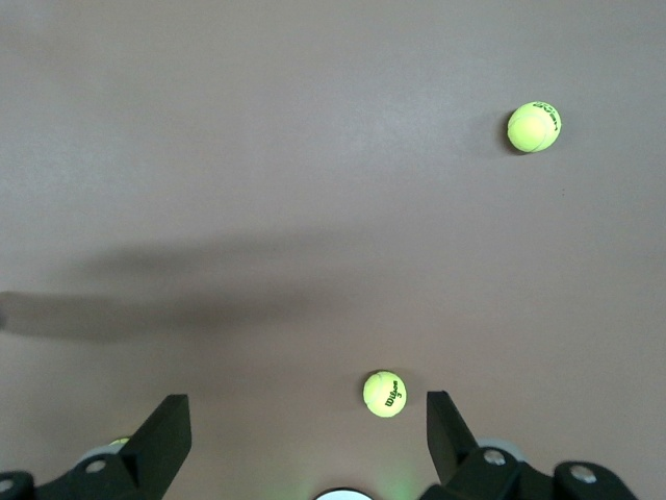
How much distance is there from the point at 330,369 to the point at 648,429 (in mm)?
547

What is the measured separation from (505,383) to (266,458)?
1.414 ft

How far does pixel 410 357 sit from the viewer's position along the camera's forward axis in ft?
2.17

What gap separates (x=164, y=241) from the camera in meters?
0.63

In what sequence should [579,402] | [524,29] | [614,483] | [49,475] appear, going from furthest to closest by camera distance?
[49,475], [579,402], [524,29], [614,483]

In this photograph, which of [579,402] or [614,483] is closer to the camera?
[614,483]

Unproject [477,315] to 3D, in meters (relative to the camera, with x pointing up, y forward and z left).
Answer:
(-0.101, 0.642, -0.226)

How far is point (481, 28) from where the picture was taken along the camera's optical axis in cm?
55.7

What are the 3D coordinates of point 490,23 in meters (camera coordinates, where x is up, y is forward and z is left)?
(0.318, 0.555, -0.216)

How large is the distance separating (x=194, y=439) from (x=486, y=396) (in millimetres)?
511

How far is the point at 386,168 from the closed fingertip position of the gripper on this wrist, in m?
0.48

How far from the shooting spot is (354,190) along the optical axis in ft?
2.00

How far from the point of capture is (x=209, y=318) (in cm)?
65.8

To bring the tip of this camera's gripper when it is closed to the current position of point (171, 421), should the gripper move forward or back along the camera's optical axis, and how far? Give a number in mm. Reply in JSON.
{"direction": "back", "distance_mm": 31}

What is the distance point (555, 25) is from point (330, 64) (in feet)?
1.04

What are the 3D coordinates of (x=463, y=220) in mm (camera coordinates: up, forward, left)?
(48, 612, -195)

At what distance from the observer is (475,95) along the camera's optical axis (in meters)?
0.57

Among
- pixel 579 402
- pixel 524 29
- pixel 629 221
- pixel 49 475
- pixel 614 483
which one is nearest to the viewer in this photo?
pixel 614 483

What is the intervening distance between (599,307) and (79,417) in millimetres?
896

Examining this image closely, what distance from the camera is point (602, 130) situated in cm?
57.9

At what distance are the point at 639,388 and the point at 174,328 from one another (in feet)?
2.54

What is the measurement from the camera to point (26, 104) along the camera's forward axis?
596mm

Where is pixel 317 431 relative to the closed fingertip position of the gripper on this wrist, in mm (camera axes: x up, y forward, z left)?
(-251, 530, 20)

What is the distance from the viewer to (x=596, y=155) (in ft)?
1.92

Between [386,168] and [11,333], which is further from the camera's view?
[11,333]

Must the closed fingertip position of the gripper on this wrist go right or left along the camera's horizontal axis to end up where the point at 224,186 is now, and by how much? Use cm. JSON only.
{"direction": "left", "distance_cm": 15.9}

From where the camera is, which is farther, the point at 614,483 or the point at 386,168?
the point at 386,168
